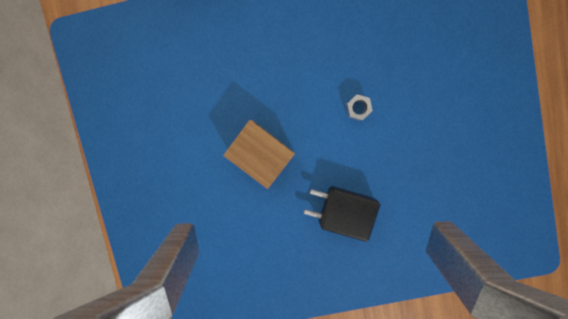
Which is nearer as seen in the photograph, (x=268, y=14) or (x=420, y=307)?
(x=268, y=14)

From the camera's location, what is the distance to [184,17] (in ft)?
0.717

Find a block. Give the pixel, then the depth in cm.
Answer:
[259, 153], 20.5 cm

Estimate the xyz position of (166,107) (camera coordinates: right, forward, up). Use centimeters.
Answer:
(-10.7, 22.6, 4.7)

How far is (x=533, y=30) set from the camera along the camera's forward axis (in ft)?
0.695

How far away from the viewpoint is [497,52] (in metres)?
0.214

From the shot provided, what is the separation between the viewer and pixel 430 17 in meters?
0.213

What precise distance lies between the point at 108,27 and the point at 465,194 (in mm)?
354

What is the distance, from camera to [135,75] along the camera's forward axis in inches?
8.83

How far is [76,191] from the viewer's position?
0.607 meters

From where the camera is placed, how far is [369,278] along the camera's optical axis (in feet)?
0.773

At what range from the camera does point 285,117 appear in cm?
22.4

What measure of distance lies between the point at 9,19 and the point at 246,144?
2.301 feet

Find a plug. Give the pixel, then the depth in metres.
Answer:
(346, 213), 0.212 metres

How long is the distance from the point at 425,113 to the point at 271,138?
0.139 metres

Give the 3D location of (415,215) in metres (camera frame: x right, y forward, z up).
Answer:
(0.121, 0.229, -0.052)

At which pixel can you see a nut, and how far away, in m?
(366,107), 0.215 m

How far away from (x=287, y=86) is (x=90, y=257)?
689mm
